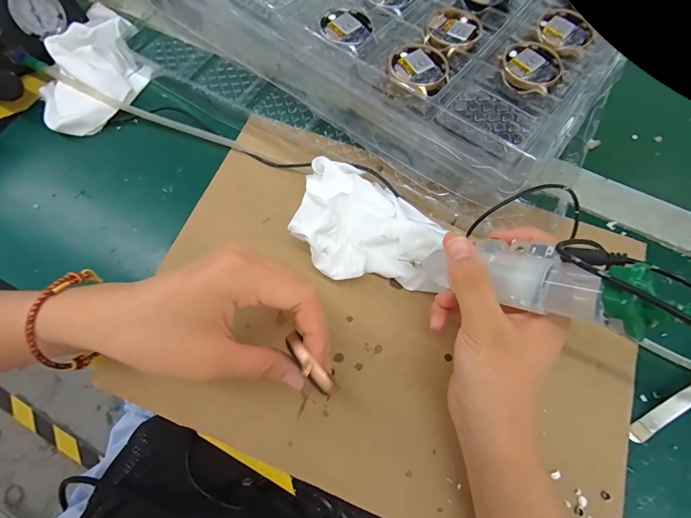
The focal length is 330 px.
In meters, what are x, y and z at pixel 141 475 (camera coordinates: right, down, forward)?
(-0.199, 0.211, 0.317)

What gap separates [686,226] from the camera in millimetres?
280

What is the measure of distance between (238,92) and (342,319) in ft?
0.81

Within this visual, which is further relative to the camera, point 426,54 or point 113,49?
point 113,49

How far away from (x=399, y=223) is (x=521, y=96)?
0.434 ft

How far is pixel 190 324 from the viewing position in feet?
0.51

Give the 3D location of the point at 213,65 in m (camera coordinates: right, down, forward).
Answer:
(-0.136, -0.200, 0.335)

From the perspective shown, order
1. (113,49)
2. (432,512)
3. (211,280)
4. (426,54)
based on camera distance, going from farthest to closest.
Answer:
1. (113,49)
2. (426,54)
3. (432,512)
4. (211,280)

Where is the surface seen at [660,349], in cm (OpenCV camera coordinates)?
(23.5, 6.8, 24.2)

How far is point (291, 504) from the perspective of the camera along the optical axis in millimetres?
317

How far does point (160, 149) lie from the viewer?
30.5cm

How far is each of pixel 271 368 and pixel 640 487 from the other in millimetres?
265

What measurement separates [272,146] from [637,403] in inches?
14.11

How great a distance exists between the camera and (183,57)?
0.34 m

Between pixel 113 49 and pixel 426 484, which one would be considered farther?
pixel 113 49

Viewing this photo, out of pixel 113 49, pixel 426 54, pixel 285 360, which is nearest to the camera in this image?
pixel 285 360

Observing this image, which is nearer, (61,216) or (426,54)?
(426,54)

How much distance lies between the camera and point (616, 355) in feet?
0.80

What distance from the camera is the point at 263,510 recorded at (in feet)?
1.02

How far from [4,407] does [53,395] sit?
0.444 ft

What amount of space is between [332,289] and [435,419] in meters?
0.12

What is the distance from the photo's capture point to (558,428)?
230 millimetres

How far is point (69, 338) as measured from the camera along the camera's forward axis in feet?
0.54
